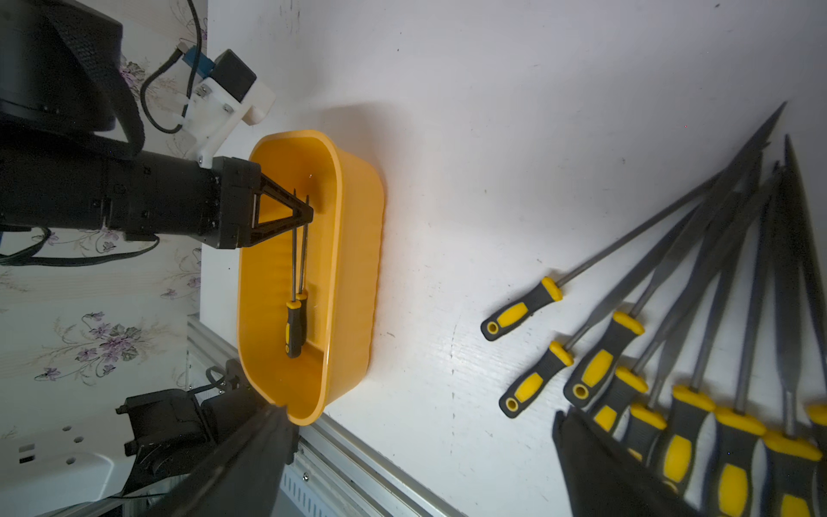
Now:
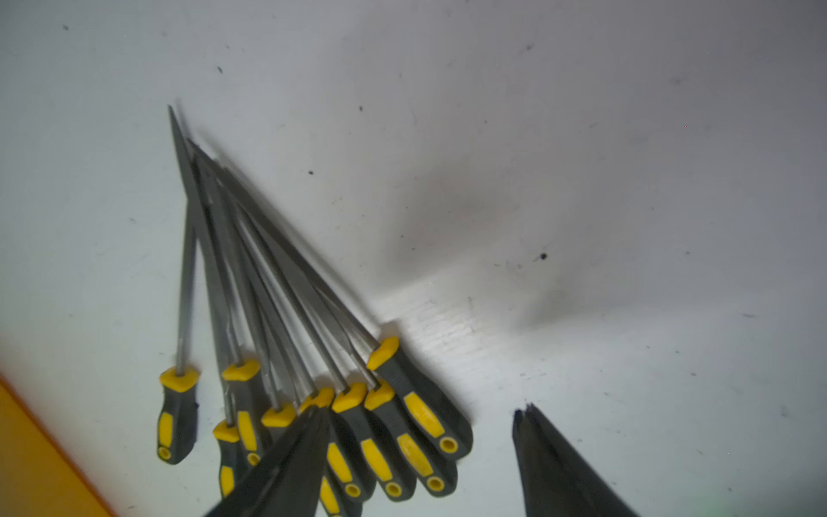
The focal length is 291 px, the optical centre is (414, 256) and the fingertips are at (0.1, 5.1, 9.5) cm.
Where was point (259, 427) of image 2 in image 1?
[611, 375]
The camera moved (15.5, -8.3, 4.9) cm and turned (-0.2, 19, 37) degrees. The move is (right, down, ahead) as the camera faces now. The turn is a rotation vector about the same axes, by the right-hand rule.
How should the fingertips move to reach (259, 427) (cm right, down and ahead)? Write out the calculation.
Same point in image 1: (611, 375)
Lens distortion: small
Corrected for the turn = (611, 375) rotated by (0.2, -19, -37) degrees = (522, 262)
Shift in x = 522 - 259 = 263 px
Pixels from centre = 522 - 414 = 108 px
Depth = (focal length * move right - pixels from centre * move ahead) / shift = (291 * 15.5 - 108 * 4.9) / 263 = (4510.5 - 529.2) / 263 = 3981.3 / 263 = 15.1 cm
Right of the camera ~ -8.1 cm
Down from the camera ~ 8.3 cm
Offset = (right, down, depth) - fingertips = (-8.1, 8.3, 15.1) - (0.1, 5.1, 9.5) = (-8.2, 3.2, 5.6) cm
If I closed now, would that point be between the fingertips? no
